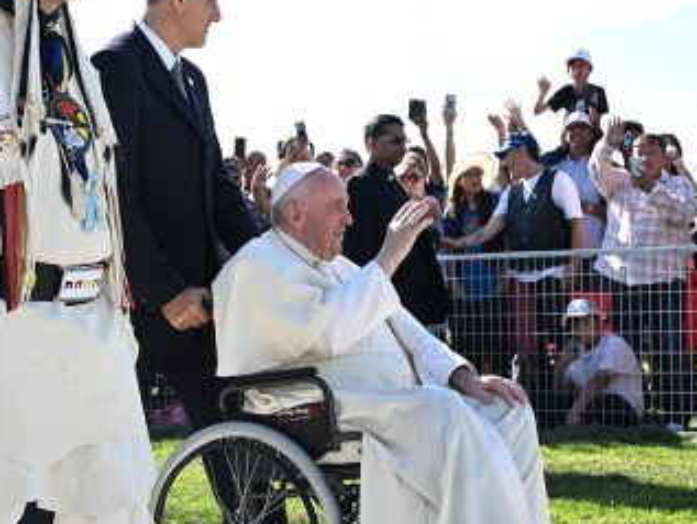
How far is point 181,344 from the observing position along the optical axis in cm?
594

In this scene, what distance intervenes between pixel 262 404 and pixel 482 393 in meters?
0.78

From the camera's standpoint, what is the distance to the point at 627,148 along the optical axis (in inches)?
491

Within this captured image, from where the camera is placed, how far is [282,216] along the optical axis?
5591 millimetres

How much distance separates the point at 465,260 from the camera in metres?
11.6

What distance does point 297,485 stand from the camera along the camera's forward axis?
5.24 meters

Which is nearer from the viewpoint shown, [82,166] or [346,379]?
[82,166]

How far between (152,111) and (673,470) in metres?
4.26

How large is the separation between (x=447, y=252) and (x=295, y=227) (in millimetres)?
6910

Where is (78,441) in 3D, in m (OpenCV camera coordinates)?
(-0.71, 0.47, 4.27)

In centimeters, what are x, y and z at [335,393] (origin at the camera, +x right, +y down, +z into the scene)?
(-4, 43, 524)

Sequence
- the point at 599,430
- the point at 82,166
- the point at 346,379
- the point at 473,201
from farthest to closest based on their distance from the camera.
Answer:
1. the point at 473,201
2. the point at 599,430
3. the point at 346,379
4. the point at 82,166

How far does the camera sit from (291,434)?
532 centimetres

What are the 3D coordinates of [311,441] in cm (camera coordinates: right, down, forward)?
(-12, 59, 526)

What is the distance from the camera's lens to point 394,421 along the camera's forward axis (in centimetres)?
509

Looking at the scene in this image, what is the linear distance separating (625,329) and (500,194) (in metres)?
2.34

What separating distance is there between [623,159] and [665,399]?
2204 mm

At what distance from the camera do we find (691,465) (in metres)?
8.97

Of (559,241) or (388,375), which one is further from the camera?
(559,241)

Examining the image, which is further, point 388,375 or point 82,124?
point 388,375

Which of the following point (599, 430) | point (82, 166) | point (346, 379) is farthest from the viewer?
point (599, 430)

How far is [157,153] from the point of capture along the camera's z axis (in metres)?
5.76

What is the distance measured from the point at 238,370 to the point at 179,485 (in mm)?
2553
